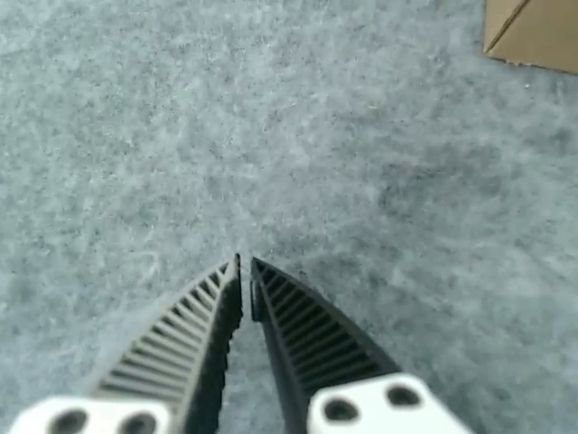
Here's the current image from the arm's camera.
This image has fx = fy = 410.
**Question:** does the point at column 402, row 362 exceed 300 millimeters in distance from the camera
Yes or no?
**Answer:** no

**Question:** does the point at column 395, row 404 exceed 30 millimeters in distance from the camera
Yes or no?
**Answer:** yes

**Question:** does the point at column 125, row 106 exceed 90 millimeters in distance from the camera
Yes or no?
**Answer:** yes

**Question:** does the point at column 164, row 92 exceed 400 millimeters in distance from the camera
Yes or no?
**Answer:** no

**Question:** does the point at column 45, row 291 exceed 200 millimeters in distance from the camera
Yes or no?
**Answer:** no

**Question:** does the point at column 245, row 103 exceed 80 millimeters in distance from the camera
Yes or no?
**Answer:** yes

